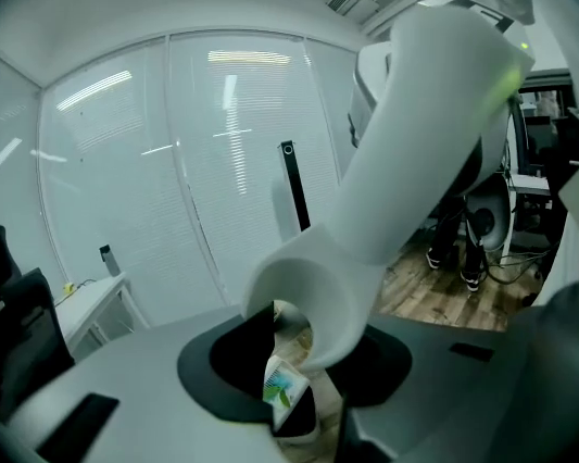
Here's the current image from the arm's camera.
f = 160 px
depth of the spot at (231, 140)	97.2 centimeters.
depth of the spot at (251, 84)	92.3 centimeters.
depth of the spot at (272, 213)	118.5 centimeters.
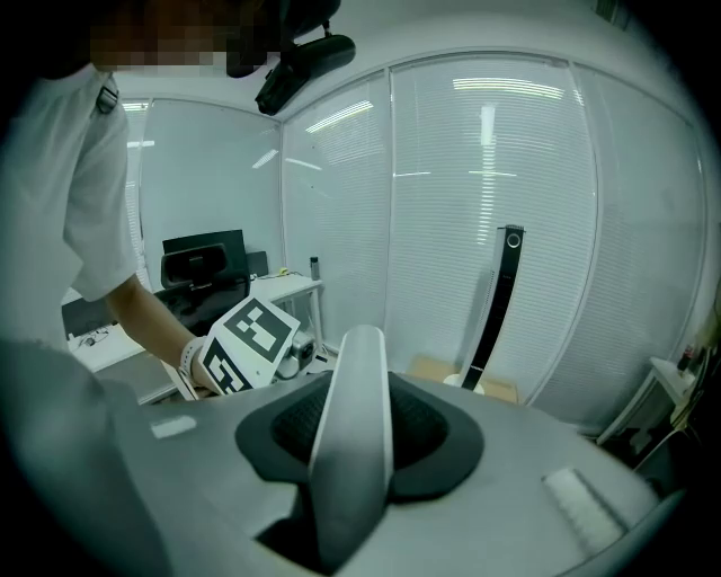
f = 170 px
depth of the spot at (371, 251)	114.4 centimeters.
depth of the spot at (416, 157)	80.7 centimeters.
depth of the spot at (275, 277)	153.2 centimeters.
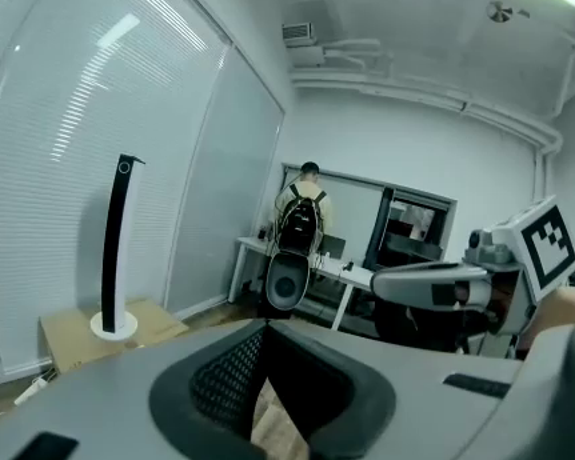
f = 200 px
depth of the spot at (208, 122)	129.8 centimeters.
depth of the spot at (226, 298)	220.2 centimeters.
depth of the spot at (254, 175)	208.4 centimeters.
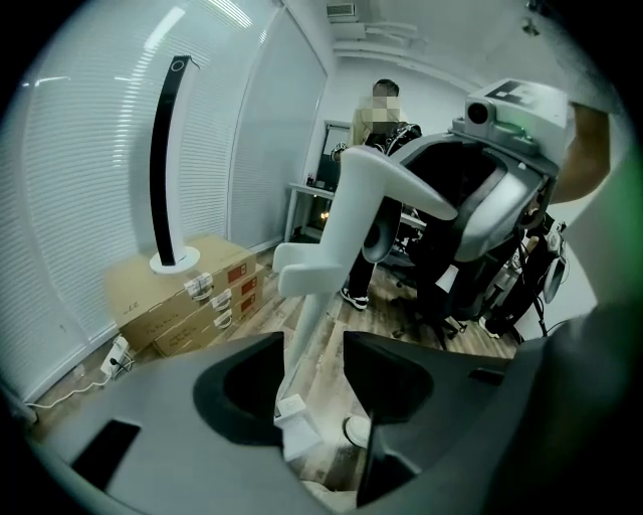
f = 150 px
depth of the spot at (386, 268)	203.0 centimeters.
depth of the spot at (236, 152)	87.8 centimeters.
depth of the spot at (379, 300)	132.3 centimeters.
